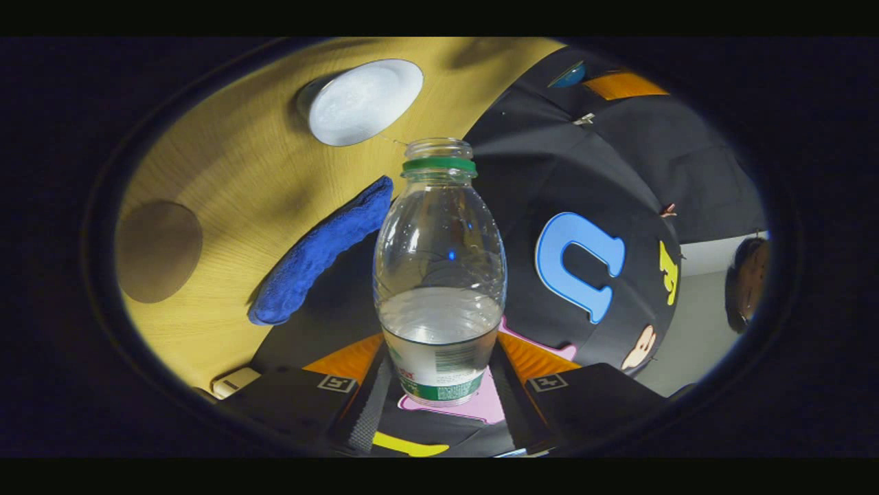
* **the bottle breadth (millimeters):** 60
